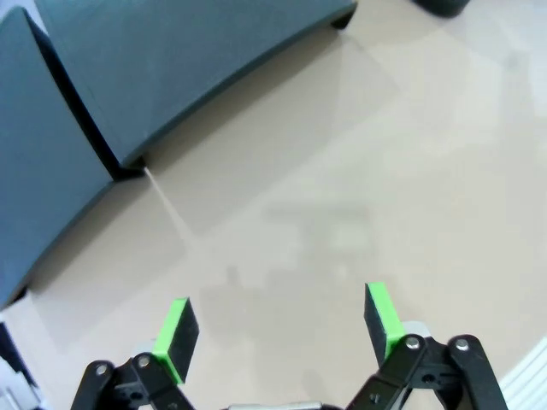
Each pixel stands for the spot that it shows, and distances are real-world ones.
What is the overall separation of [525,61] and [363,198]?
248 millimetres

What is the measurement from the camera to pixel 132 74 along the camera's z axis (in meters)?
0.19

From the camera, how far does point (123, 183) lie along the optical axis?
0.878 feet

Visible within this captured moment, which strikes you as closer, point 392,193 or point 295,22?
point 295,22

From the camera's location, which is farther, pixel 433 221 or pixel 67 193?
pixel 433 221

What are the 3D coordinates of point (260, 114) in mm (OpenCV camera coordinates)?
(-13, -81, 256)

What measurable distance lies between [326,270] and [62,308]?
0.910 ft

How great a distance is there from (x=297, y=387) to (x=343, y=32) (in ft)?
1.05

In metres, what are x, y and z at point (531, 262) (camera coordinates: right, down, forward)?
(0.235, 0.049, 0.214)

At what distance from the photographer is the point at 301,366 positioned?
0.774ft

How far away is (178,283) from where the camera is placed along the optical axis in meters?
0.25

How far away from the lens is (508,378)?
207mm

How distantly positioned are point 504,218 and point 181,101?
0.28 metres

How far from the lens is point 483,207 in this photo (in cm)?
22.5

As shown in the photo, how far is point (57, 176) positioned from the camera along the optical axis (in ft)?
0.66

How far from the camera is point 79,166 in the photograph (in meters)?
0.20

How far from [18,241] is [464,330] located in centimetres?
39.5

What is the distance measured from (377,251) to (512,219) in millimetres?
133

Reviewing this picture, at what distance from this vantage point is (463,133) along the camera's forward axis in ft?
0.76

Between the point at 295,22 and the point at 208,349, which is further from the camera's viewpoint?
the point at 208,349

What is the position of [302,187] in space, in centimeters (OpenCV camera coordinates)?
(2.1, -1.8, 24.7)
